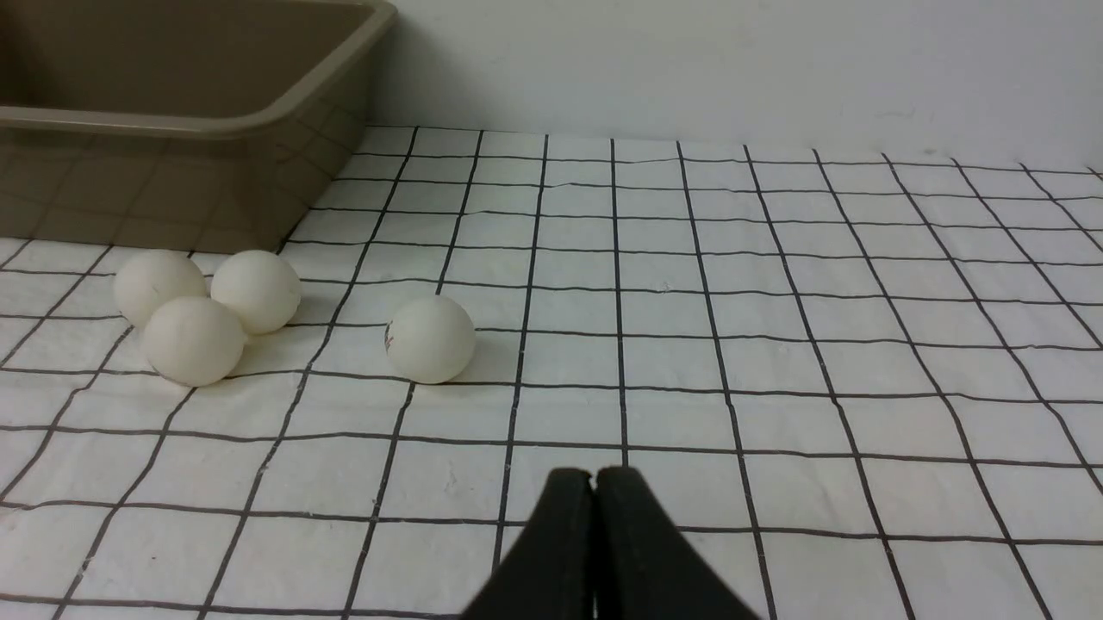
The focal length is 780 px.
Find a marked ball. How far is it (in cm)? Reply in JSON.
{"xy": [429, 339], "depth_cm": 33.9}
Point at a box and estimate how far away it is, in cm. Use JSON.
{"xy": [190, 121], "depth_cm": 36.8}
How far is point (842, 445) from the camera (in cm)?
33.1
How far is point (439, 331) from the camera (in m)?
0.34
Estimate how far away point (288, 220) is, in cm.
44.9
